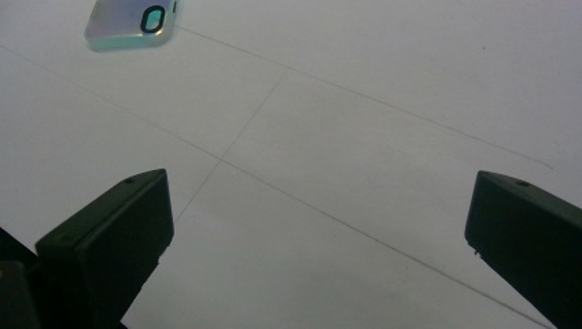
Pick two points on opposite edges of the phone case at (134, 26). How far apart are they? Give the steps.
Real size ≈ 7.9 cm
Opposite edges: (87, 26), (173, 26)
Apparent size = 173 − 87 = 86 px
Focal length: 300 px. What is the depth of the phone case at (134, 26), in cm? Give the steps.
Depth = focal length × real size ÷ apparent size = 300 × 7.9 ÷ 86 = 27.6 cm
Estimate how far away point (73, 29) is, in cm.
28.0
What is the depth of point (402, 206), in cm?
18.1
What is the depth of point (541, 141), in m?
0.193
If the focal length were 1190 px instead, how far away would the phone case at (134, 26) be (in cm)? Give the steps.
Depth = focal length × real size ÷ apparent size = 1190 × 7.9 ÷ 86 = 109.3 cm
